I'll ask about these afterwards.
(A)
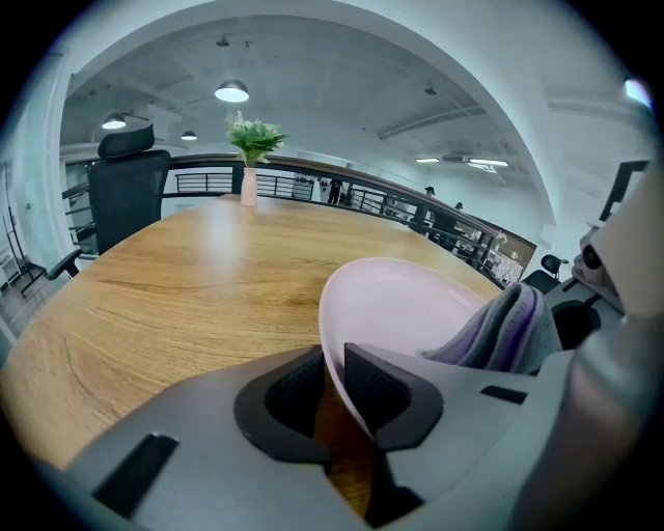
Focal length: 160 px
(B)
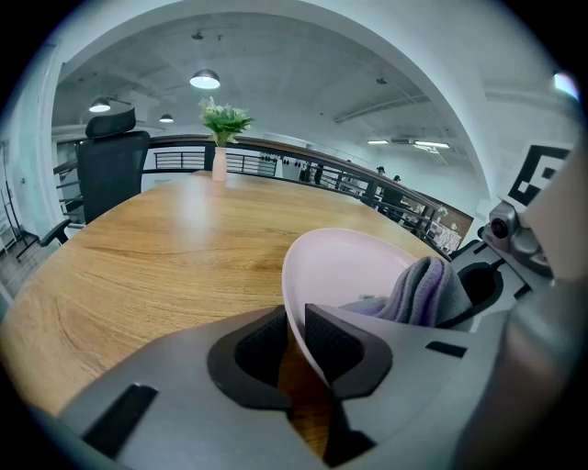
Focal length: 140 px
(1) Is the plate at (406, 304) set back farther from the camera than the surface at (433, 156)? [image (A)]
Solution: no
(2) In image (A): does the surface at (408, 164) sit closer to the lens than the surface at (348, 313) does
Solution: no
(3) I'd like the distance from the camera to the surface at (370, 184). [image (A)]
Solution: About 90.2 centimetres from the camera.
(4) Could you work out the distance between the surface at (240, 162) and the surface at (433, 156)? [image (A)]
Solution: approx 622.4 centimetres
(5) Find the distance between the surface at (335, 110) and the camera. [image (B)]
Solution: 364.4 centimetres.
